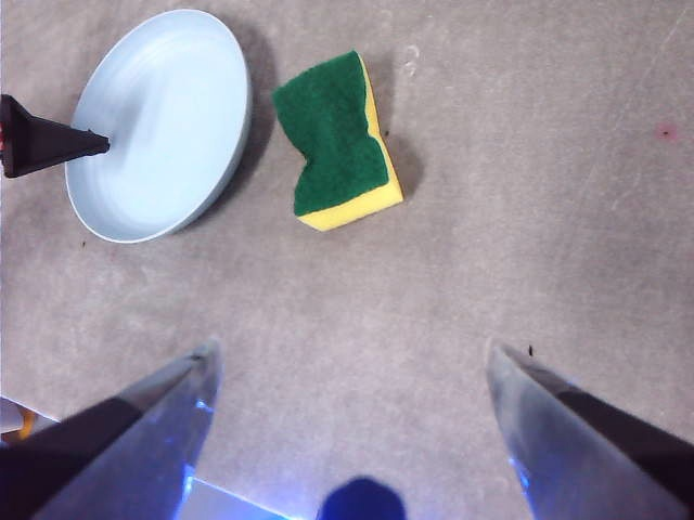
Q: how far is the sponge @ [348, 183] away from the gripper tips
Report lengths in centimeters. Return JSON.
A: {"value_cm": 17.4}
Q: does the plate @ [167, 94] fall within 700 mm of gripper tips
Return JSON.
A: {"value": true}
